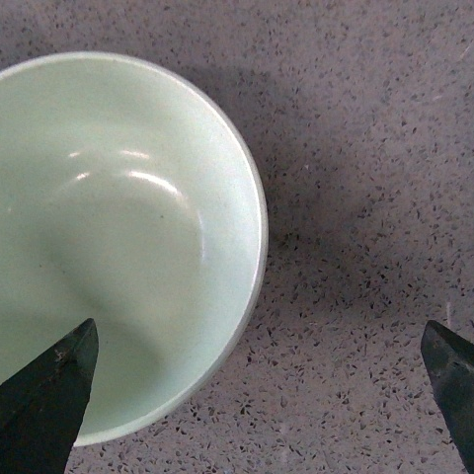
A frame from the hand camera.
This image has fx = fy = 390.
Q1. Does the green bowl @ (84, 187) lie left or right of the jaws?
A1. Left!

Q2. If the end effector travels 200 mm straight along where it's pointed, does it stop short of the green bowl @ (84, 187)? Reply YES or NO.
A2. NO

